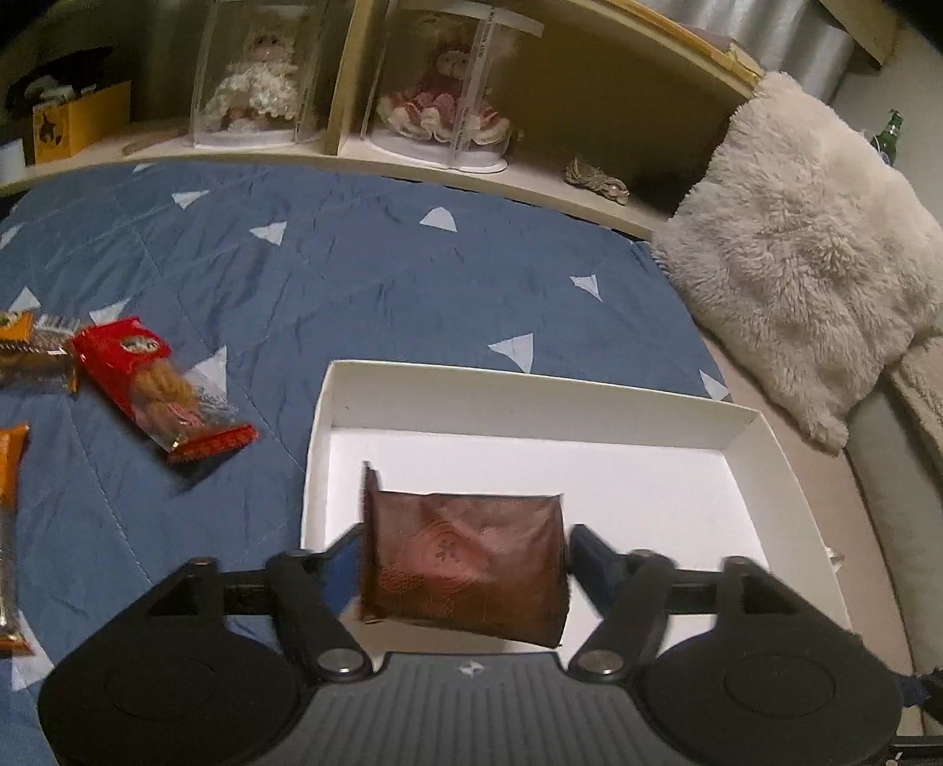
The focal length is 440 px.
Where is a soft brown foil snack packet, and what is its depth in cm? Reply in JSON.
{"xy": [463, 575], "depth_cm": 13.5}
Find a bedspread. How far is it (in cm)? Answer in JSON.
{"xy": [354, 276], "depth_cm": 31.3}
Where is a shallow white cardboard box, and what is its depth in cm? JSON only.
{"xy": [531, 385], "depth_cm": 24.7}
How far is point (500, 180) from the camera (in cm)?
47.7
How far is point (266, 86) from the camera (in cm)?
34.8
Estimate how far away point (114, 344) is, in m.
0.183
